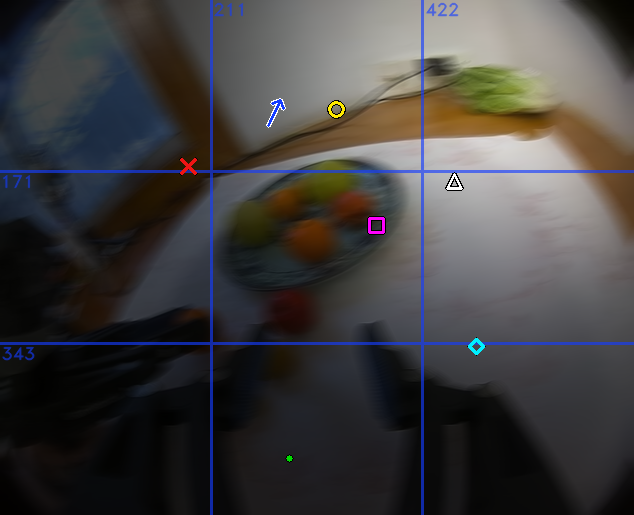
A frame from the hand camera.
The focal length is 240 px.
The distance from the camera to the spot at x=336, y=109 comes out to 45.6 cm.
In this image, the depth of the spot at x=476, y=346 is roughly 11.1 cm.
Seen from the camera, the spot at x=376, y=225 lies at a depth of 18.6 cm.
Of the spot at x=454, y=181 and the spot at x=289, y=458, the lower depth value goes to the spot at x=289, y=458.
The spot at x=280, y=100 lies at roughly 42.4 cm from the camera.
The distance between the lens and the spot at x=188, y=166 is 46.8 cm.
